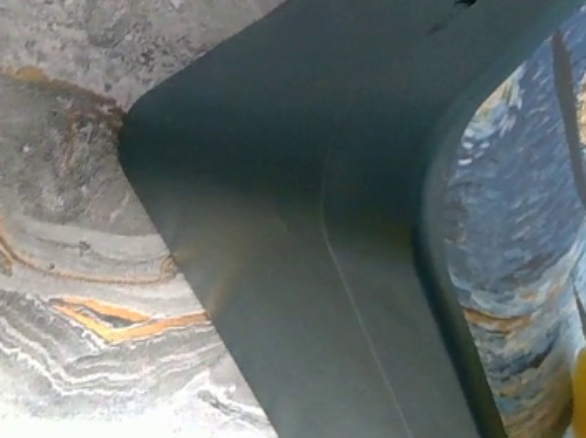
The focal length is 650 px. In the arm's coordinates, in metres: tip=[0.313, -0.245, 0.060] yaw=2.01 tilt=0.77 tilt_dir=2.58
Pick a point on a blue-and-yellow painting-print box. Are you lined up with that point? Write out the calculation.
Blue-and-yellow painting-print box: pixel (352, 244)
Going straight down, the gripper lands at: (118, 307)
Gap right in the picture ≈ -0.004 m
Gap up in the picture ≈ 0.025 m
Picture right, in the arm's axes = (cos(yaw), sin(yaw)) = (cos(2.01), sin(2.01)) = (-0.425, 0.905)
Picture up, in the arm's axes = (-sin(yaw), cos(yaw)) = (-0.905, -0.425)
Move = gap right · picture right + gap up · picture up = -0.004 · (-0.425, 0.905) + 0.025 · (-0.905, -0.425) = (-0.021, -0.014) m
Goal = tip + move = (0.313, -0.245) + (-0.021, -0.014) = (0.292, -0.259) m
Distance to move = √((-0.021)² + (-0.014)²) = 0.025 m
Lined up (within 0.02 m)? 0.025 ≥ 0.02, so no
